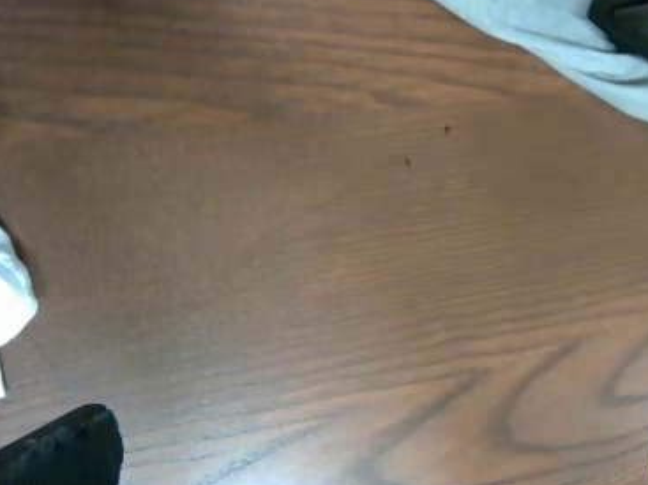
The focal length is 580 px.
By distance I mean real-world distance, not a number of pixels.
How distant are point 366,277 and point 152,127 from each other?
0.149 meters

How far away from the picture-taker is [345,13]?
0.367 meters

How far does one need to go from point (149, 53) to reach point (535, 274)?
0.284 metres

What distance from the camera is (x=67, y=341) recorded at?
30.4cm

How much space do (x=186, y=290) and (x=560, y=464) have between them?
10.95 inches

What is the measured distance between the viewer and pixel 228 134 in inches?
13.29

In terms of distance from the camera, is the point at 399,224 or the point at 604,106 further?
the point at 604,106

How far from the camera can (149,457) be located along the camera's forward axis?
1.016 ft

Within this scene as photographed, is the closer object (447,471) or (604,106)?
(447,471)

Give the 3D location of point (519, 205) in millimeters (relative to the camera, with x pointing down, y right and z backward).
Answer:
(-26, 140, -393)

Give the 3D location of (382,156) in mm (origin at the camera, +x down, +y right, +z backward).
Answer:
(-55, 38, -365)

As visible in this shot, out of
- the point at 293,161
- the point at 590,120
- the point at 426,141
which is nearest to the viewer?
the point at 293,161

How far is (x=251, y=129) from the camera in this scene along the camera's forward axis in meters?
0.342

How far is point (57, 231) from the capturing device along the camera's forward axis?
30.7 cm

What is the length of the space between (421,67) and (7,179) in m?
0.249

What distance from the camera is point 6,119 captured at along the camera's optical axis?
0.999 feet

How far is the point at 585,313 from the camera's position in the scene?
402 mm

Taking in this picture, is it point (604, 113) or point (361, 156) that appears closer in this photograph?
point (361, 156)

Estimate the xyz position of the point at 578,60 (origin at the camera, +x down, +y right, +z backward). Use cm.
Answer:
(-13.6, 19.0, -40.6)

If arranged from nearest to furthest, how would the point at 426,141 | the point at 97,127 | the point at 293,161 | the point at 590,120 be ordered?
the point at 97,127, the point at 293,161, the point at 426,141, the point at 590,120

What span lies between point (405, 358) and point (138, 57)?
0.766ft

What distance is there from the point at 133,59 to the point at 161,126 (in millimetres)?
39

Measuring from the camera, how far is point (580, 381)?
1.299ft
